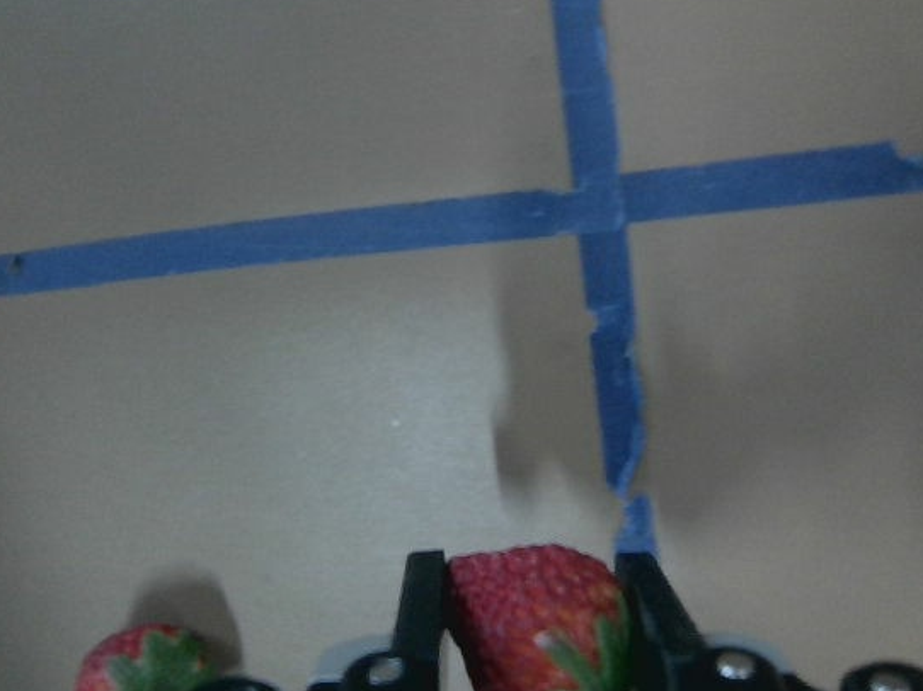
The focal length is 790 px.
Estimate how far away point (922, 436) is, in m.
0.157
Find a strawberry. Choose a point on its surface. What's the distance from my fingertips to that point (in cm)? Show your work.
Where the fingertips would meet: pixel (532, 601), depth ≈ 16.0 cm
Strawberry: pixel (535, 613), depth ≈ 12.3 cm
Forward = object depth - fingertip depth = 12.3 - 16.0 = -3.7 cm
Right of the fingertips ≈ -0.2 cm
Down from the fingertips ≈ -1.2 cm
Straight-line distance = √(forward² + right² + down²) = √((-3.7)² + (-0.2)² + (-1.2)²) = 3.9 cm
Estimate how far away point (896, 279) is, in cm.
15.0
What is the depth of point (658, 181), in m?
0.155
